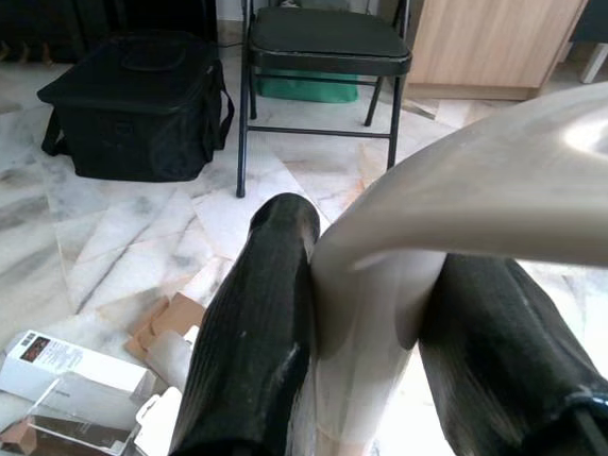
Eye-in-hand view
| point 326,354 range from camera | 83 millimetres. |
| estimated depth of point 111,184 | 1124 millimetres. |
| point 168,127 depth estimate | 1022 millimetres. |
| farther target (point 554,171, point 271,40) | Point 271,40. |
| point 118,339 depth (from camera) | 820 millimetres. |
| measured depth of point 154,170 | 1109 millimetres. |
